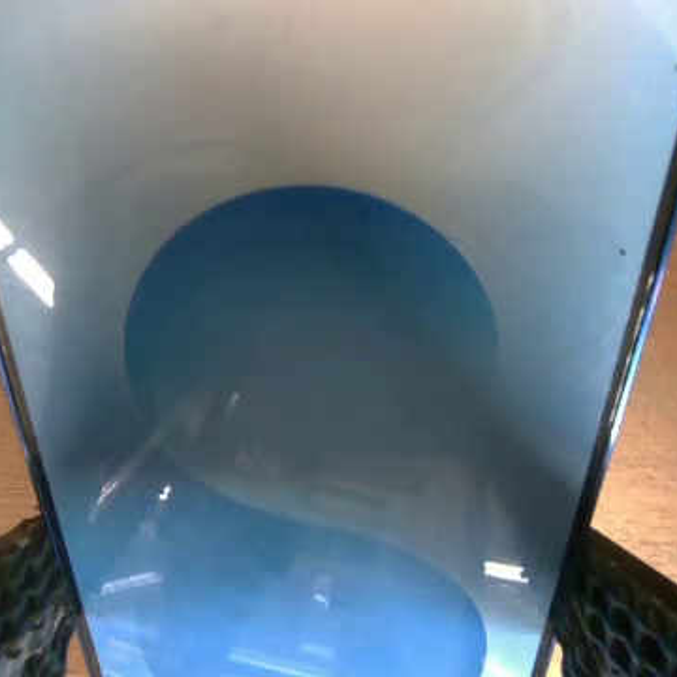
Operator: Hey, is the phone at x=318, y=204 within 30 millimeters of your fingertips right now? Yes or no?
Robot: no
